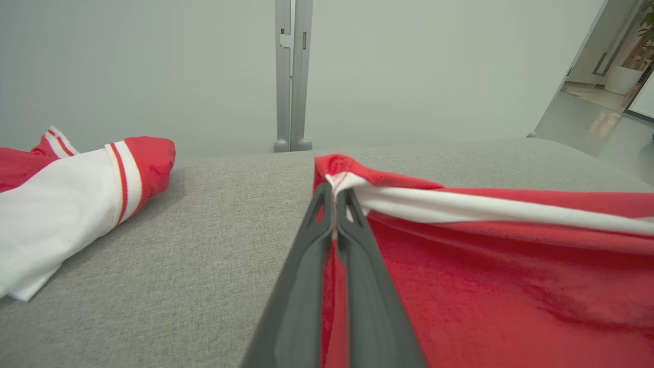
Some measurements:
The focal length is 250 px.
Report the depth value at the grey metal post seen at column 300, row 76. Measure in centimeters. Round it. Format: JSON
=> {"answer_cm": 60}
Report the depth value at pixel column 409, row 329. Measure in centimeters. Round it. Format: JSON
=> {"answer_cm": 5}
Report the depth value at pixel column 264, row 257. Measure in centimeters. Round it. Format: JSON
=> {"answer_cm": 20}
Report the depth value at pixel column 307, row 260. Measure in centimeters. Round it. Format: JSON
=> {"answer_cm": 7}
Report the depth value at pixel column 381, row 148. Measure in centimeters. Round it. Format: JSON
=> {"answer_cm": 42}
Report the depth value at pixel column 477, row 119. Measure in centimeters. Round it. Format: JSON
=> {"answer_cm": 85}
